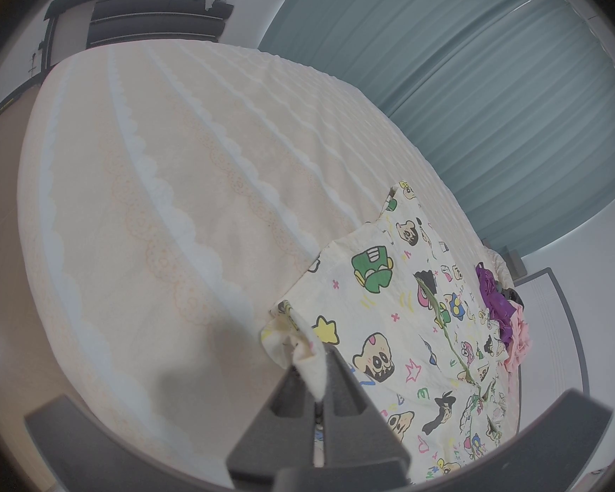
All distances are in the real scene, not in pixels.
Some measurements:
Query: What distance is there between the spot at (x=371, y=267) and the spot at (x=170, y=169)? Round it.
Result: 7 inches
Query: distance camera the spot at (x=371, y=267)
Round it.
Result: 7 inches
Query: distance camera the spot at (x=170, y=169)
Round it.
Result: 4 inches
Query: How far is the spot at (x=404, y=98) from the spot at (x=308, y=96)? Round it.
Result: 49 inches
Query: Now determine: the spot at (x=403, y=387) or the spot at (x=308, y=96), which is farther from the camera?
Result: the spot at (x=308, y=96)
Query: Taking depth into account, what's the distance between the spot at (x=329, y=339) and the spot at (x=422, y=388)? Round it.
Result: 5 inches
